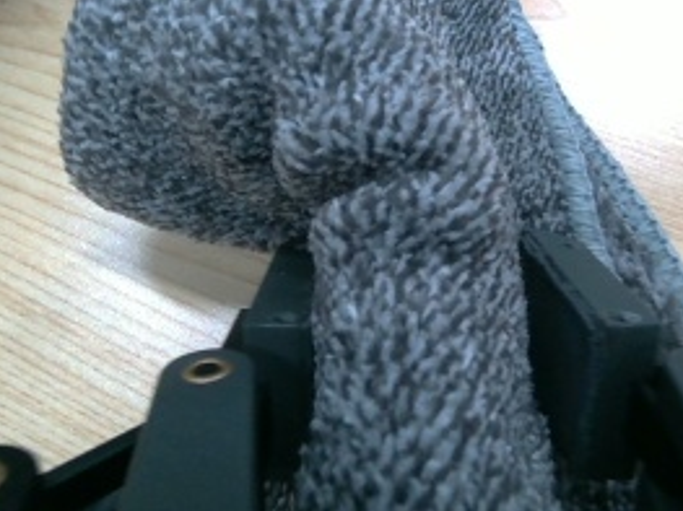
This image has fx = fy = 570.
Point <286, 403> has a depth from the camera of 7.2 cm.
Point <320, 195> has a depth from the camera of 7.1 cm.
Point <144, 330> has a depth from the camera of 11.6 cm.
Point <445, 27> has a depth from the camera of 10.9 cm.
